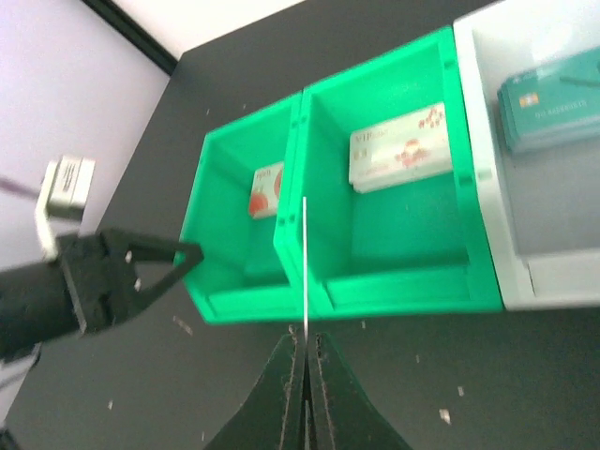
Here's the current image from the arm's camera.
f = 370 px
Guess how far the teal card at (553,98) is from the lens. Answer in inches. 9.5in
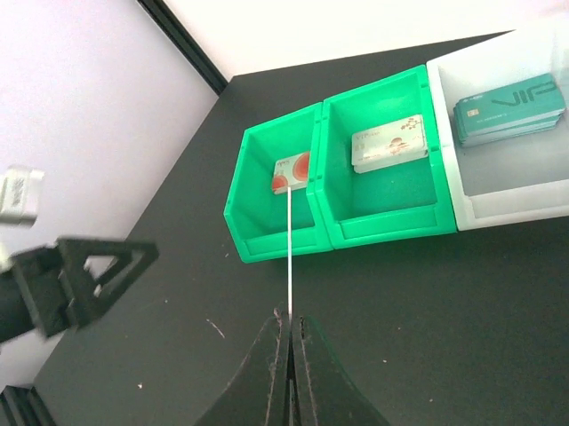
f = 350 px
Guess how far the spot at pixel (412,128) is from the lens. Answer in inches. 16.2in
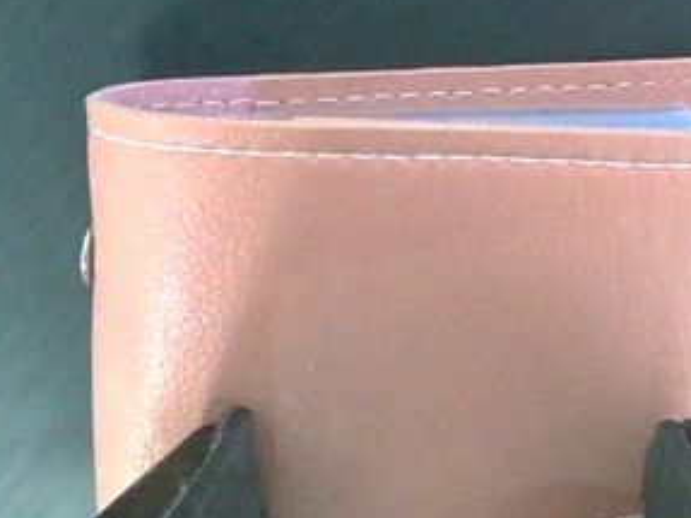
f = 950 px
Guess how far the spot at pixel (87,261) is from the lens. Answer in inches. 4.1in
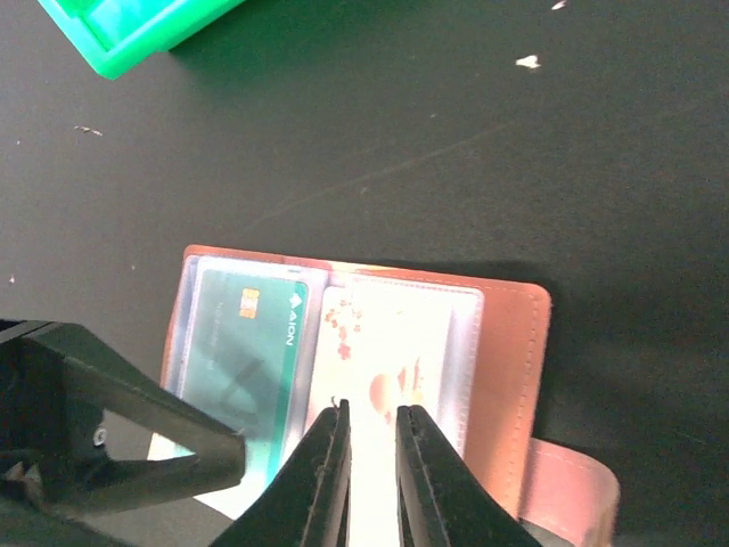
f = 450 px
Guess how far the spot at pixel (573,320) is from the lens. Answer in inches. 4.7in
